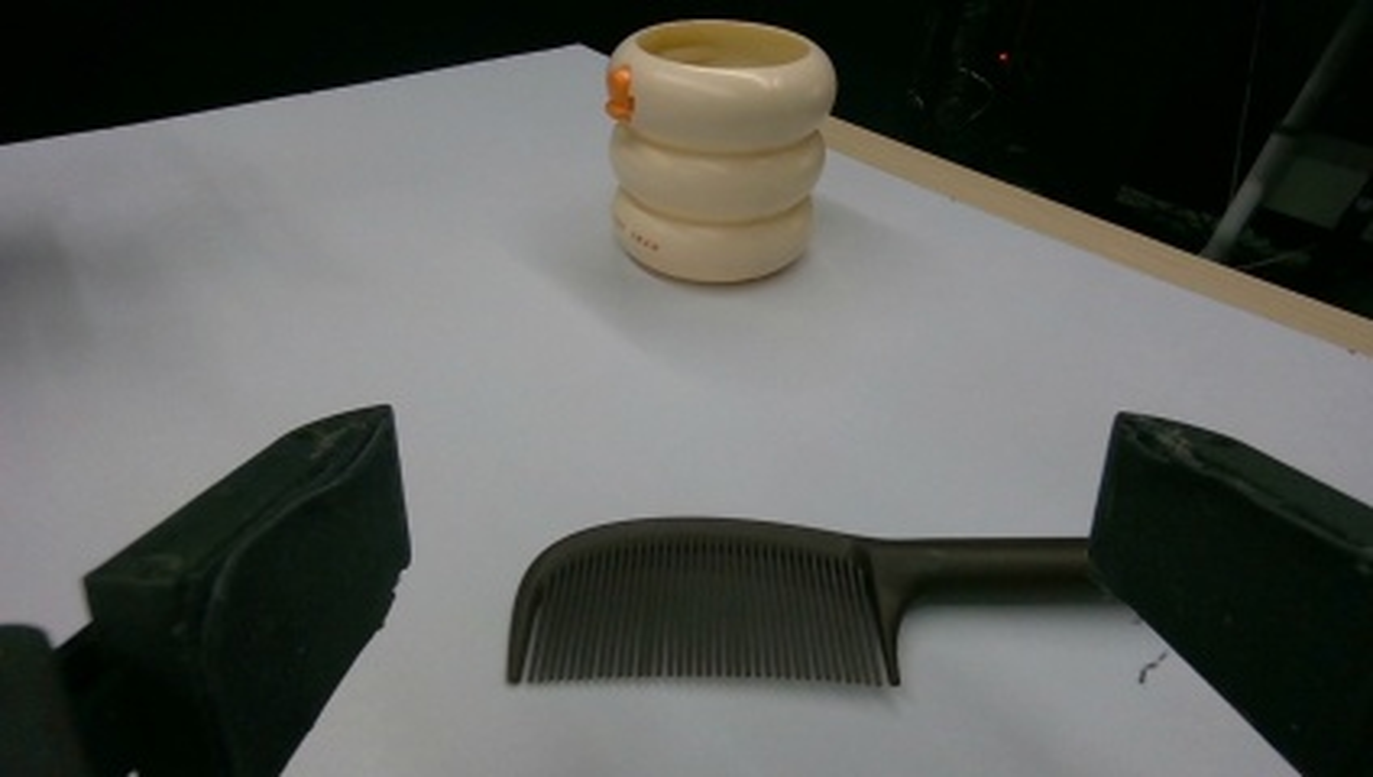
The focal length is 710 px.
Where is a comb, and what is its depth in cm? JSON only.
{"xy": [658, 597], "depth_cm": 20.2}
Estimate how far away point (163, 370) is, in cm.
28.0
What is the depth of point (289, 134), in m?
0.47
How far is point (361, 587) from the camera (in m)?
0.07
